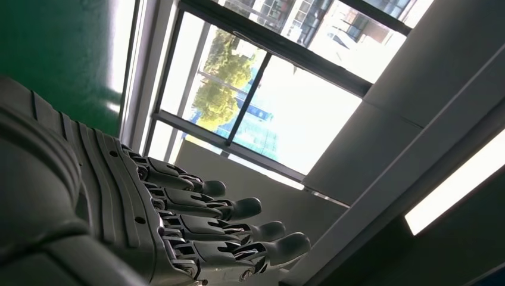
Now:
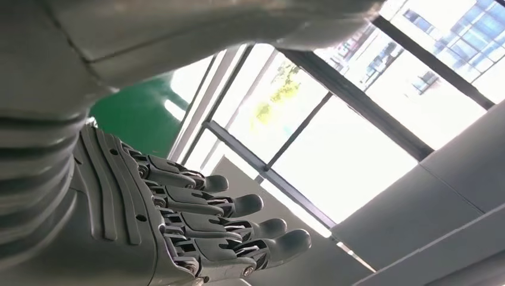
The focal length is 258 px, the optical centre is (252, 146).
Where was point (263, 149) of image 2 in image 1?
[220, 126]
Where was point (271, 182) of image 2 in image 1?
[237, 155]
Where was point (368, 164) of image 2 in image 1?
[320, 112]
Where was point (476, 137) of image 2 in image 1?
[403, 62]
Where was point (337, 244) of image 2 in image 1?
[312, 193]
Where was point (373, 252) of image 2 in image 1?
[343, 190]
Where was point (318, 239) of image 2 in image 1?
[294, 192]
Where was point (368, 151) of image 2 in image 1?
[318, 101]
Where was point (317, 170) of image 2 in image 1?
[277, 131]
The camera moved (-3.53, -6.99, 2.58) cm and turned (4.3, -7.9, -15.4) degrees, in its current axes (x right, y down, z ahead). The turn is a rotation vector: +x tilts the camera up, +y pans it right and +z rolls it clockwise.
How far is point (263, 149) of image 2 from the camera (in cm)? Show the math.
Same point in image 1: (220, 126)
Lens distortion: small
Corrected for the turn = (220, 126) rotated by (-4.3, 7.9, 15.4) degrees = (259, 142)
Parallax in y = 142 - 149 = -7 px, too small to triangulate
Depth by eye: about 261.4 cm
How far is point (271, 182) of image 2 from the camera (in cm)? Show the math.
Same point in image 1: (237, 155)
Lens distortion: small
Corrected for the turn = (237, 155) rotated by (-4.3, 7.9, 15.4) degrees = (268, 175)
Parallax in y = 175 - 182 = -7 px, too small to triangulate
Depth by eye: about 249.8 cm
